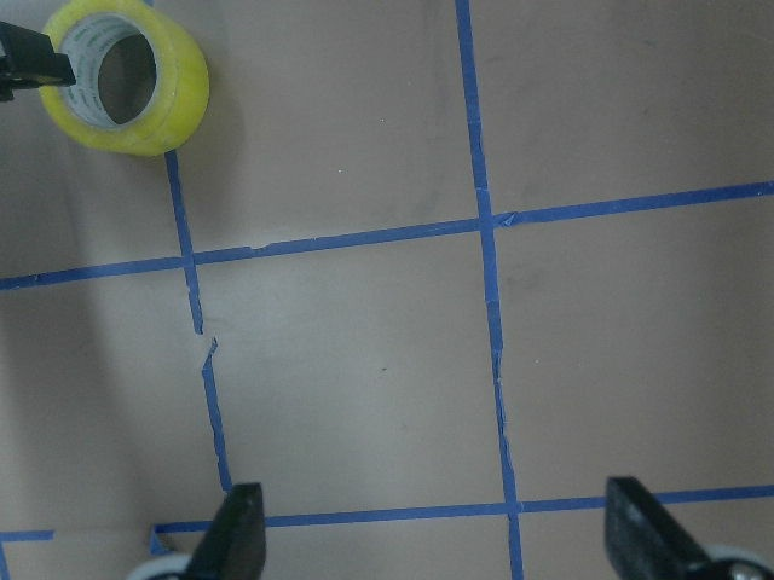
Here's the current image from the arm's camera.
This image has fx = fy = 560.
Give the distance from the end effector fingertips to the tape seen at column 133, row 85.
42.8 centimetres

